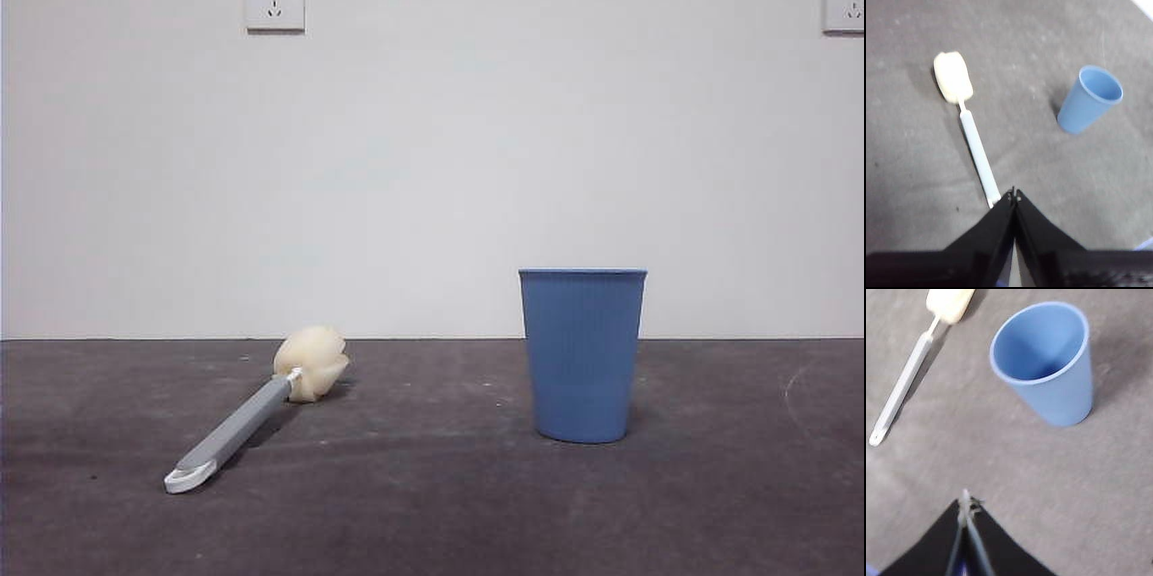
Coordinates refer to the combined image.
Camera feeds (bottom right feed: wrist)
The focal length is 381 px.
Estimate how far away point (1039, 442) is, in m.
0.396
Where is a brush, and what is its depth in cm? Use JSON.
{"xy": [921, 352], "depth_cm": 50.8}
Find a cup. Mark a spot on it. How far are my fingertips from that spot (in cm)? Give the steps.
Where the fingertips would meet: at (965, 508), depth ≈ 13.4 cm
Cup: at (1045, 361), depth ≈ 38.5 cm
Ahead = object depth − fingertip depth = 38.5 − 13.4 = 25.1 cm
Right of the fingertips ≈ 8.1 cm
Down from the fingertips ≈ -10.0 cm
Distance = √(ahead² + right² + down²) = √(25.1² + 8.1² + (-10.0)²) = 28.2 cm
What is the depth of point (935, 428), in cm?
46.3
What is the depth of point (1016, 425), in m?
0.416
